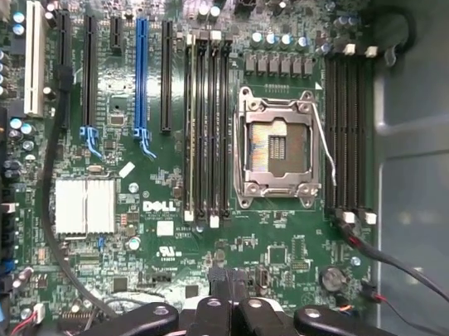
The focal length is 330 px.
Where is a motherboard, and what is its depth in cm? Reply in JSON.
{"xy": [210, 147], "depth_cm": 27.0}
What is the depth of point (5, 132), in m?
0.246
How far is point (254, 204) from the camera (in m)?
0.278
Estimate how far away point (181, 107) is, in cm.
27.1
